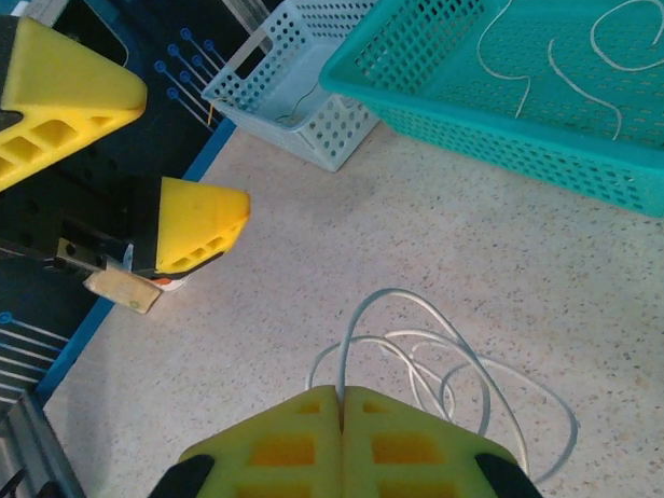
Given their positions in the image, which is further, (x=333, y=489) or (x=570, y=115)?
(x=570, y=115)

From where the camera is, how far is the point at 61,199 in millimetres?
203

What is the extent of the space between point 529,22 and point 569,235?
0.27 meters

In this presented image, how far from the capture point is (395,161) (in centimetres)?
45.7

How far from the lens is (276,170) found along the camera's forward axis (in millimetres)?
577

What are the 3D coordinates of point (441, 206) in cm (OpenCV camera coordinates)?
(10.2, -4.0, 39.2)

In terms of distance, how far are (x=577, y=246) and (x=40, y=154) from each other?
32.4cm

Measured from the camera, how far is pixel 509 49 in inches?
17.39

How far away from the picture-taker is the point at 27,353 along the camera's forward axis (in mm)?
639

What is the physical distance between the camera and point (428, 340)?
32.8cm

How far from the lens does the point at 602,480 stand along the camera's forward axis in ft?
0.76

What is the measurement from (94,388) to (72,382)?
0.216 ft

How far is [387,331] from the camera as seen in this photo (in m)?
0.36

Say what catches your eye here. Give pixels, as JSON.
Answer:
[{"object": "cables", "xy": [443, 367]}]

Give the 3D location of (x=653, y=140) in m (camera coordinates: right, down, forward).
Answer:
(0.241, -0.081, 0.310)

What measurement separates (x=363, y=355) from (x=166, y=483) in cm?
30.9

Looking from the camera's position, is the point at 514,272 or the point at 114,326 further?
the point at 114,326

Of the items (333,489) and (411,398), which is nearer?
(333,489)
